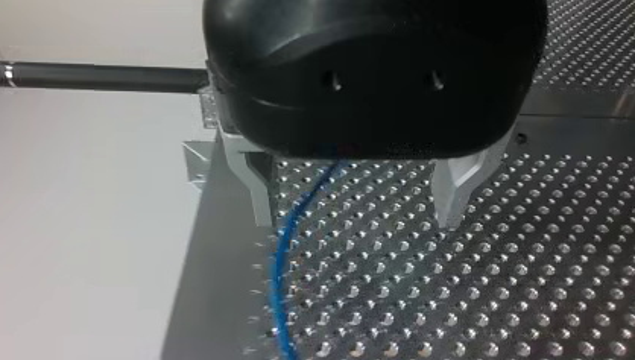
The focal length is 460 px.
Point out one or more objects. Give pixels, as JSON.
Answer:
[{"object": "blue cable", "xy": [278, 260]}]

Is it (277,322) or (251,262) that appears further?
(251,262)

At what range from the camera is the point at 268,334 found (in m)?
0.27

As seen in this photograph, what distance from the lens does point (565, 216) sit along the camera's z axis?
364 mm

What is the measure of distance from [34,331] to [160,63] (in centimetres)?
41.6

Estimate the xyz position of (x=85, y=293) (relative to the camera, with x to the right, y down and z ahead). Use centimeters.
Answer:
(-14.8, 7.3, 29.7)

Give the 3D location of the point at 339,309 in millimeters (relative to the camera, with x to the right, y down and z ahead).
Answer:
(14, 82, 290)

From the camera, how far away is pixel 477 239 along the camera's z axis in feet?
1.12

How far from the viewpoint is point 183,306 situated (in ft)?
0.94

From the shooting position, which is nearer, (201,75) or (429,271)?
(429,271)

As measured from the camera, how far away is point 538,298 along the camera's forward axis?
0.993 feet

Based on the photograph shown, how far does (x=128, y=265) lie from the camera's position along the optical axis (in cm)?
31.7

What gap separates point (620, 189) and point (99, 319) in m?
0.41

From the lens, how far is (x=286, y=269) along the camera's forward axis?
1.020 feet

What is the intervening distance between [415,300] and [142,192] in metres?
0.23

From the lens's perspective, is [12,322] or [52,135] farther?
[52,135]

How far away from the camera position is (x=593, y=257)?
0.33 meters

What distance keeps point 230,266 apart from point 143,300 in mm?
57
